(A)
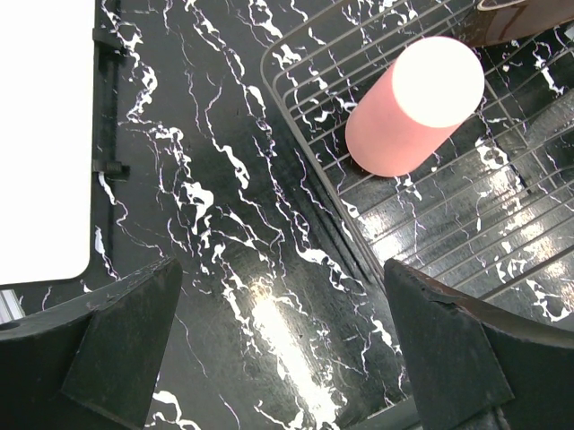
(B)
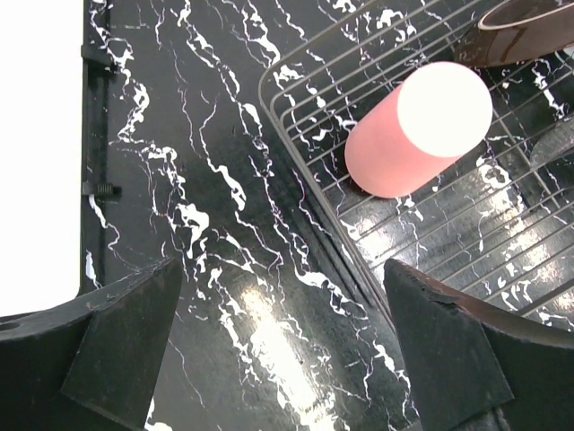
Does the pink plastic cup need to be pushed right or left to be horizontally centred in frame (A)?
left
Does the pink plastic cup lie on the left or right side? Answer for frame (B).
right
